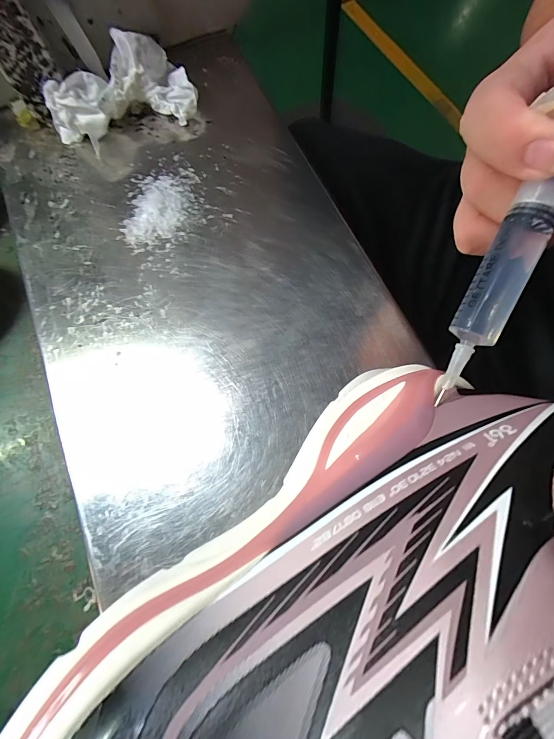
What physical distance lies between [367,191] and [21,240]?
311mm

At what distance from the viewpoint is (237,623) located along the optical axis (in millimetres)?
93

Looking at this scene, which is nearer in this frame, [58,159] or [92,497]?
[92,497]

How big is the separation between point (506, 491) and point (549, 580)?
0.080ft

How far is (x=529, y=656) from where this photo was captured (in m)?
0.07

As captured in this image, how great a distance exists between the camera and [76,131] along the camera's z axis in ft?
0.96

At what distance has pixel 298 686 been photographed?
82 millimetres

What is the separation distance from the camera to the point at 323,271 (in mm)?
249

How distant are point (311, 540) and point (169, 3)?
0.43m

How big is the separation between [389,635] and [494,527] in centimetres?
3.8

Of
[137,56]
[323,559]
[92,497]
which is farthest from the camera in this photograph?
[137,56]

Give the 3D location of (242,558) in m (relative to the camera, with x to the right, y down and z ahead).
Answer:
(-0.011, 0.059, 0.110)

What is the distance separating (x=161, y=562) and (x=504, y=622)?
6.86 inches

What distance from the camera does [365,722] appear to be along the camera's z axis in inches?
2.93

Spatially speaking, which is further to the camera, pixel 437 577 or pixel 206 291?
pixel 206 291

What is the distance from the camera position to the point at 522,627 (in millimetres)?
72

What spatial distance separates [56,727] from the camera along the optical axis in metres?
0.08

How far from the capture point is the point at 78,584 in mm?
223

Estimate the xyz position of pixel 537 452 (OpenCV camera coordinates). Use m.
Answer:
(0.079, 0.025, 0.107)

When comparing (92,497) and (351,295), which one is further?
(351,295)

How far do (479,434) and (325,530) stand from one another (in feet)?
0.20

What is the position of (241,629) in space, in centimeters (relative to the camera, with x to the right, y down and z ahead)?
(-0.9, 6.8, 9.2)

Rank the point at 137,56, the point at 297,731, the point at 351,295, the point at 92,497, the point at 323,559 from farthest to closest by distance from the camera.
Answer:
the point at 137,56
the point at 351,295
the point at 92,497
the point at 323,559
the point at 297,731
